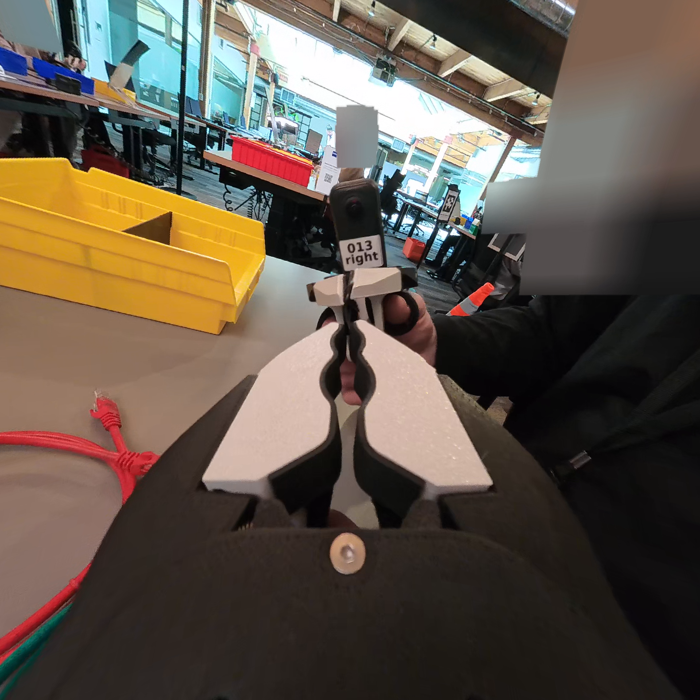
lens-to-spot at <419, 439> distance - 7.3 cm
the spot at <318, 689> z-depth - 3.7 cm
farther target (the spot at <304, 343>, the spot at <238, 172>) - the spot at <238, 172>
real distance the spot at <318, 689> to the spot at <522, 9> - 455.7 cm
the spot at <205, 233> range from camera - 47.6 cm
depth difference (the spot at <522, 9> farther than the spot at <175, 409>) - 250.7 cm
